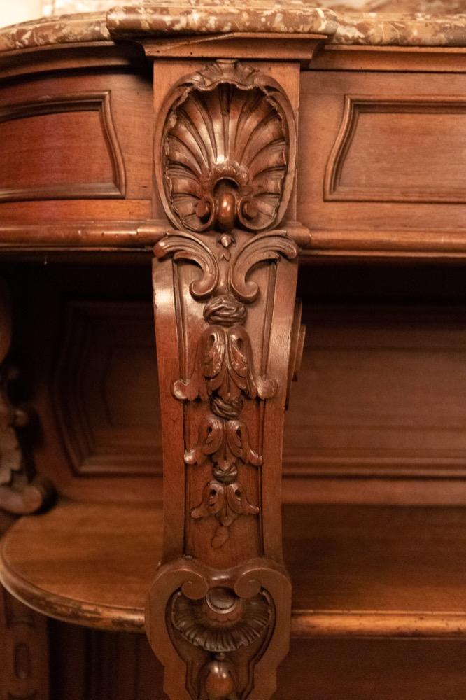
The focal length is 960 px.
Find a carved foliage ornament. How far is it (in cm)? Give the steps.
Location: (227, 150)
Edges: (219, 229), (236, 62)
Span in pixels = sqrt((236 - 219)^2 + (229 - 62)^2) = 168 px
Actual span ≈ 12.0 cm
Distance = focal length * actual span / span in pixels = 960 * 12.0 / 168 = 68.6 cm
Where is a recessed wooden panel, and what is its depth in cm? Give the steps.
Location: (109, 389)
Edges: (103, 304), (115, 472)
Span in pixels = sqrt((115 - 103)^2 + (472 - 304)^2) = 168 px
Actual span ≈ 17.7 cm
Distance = focal length * actual span / span in pixels = 960 * 17.7 / 168 = 101.1 cm
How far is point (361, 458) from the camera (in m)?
0.986
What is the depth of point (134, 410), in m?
1.004
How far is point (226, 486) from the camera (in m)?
0.699
